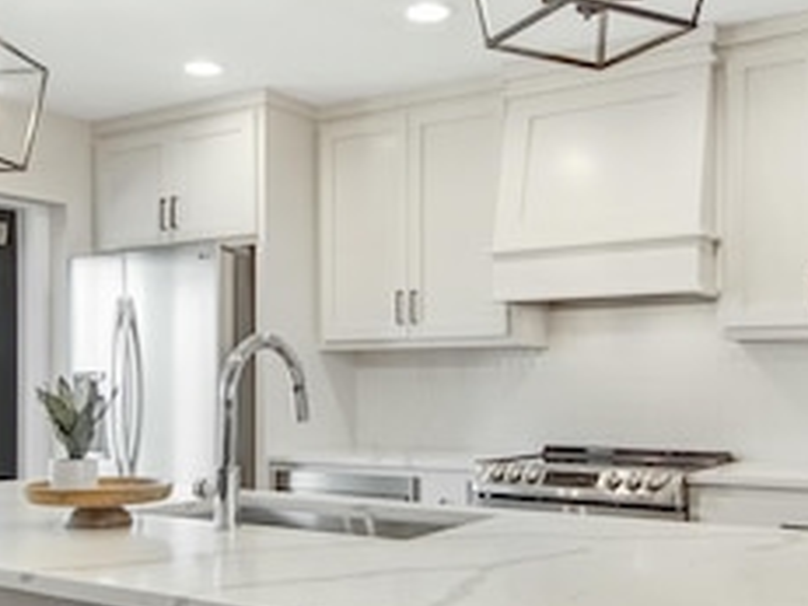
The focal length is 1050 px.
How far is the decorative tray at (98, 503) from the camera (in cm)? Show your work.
Endpoints: (25, 497), (168, 497)
True span ≈ 30.7 cm
Apparent span = 168 - 25 = 143 px
Depth = focal length × true span / apparent span = 1050 × 30.7 / 143 = 225.4 cm
